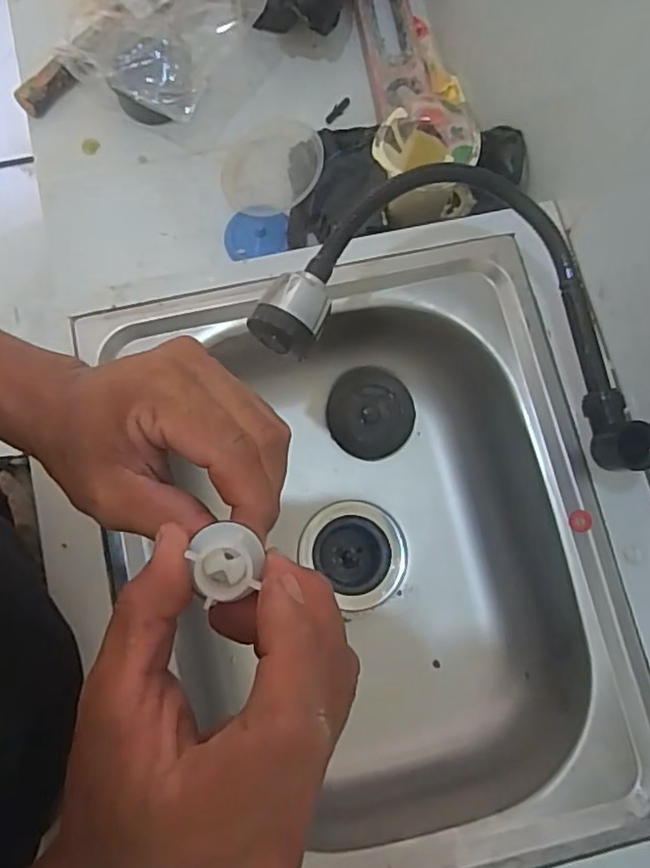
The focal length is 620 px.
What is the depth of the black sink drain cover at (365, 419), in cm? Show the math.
Edge pixels: (370, 366), (370, 461)
Actual span ≈ 10.0 cm
Span in the image = 461 - 366 = 95 px
Distance = focal length · actual span / span in the image = 620 · 10.0 / 95 = 65.3 cm
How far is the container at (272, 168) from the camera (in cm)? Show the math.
Edge pixels: (220, 168), (323, 168)
Actual span ≈ 11.7 cm
Span in the image = 323 - 220 = 103 px
Distance = focal length · actual span / span in the image = 620 · 11.7 / 103 = 70.4 cm
